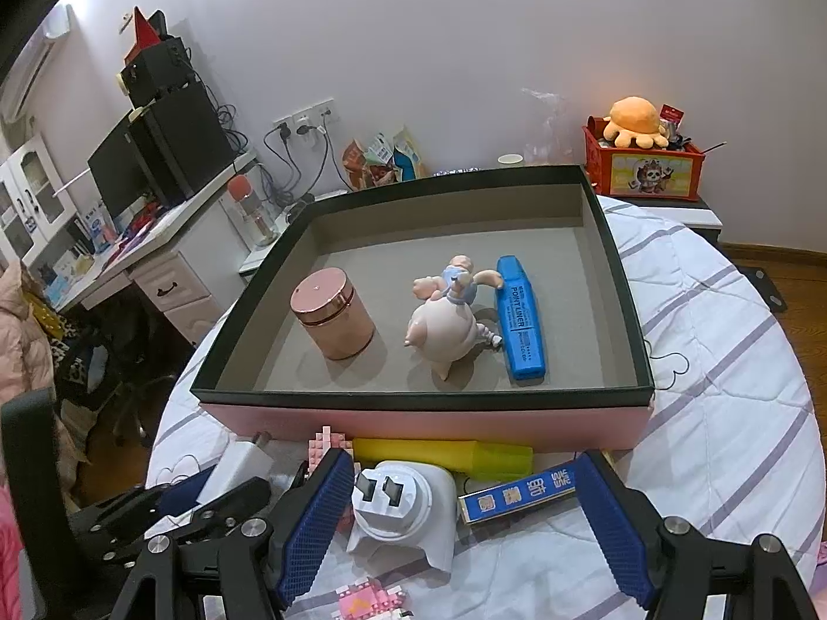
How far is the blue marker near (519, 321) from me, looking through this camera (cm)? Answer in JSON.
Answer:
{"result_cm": 23.3}
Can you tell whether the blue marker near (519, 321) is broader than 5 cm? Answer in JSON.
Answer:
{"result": false}
